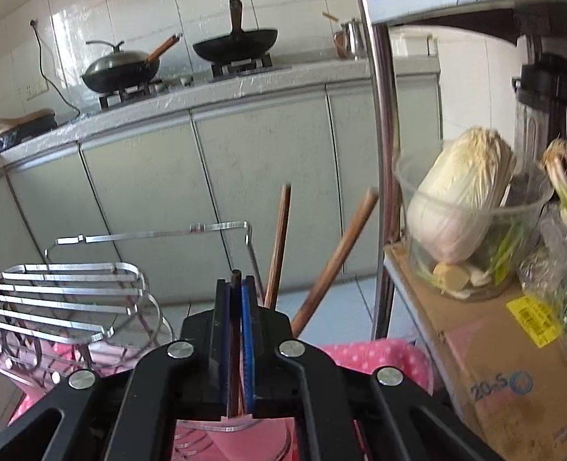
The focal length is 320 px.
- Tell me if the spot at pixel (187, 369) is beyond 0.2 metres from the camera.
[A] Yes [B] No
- B
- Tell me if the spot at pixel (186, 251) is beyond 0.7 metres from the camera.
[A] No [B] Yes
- B
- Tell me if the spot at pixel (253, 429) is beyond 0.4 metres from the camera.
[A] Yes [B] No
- B
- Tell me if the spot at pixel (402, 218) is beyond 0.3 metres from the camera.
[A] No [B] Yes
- B
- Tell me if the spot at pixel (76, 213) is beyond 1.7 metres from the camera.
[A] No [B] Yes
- A
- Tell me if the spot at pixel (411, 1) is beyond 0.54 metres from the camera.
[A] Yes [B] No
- B
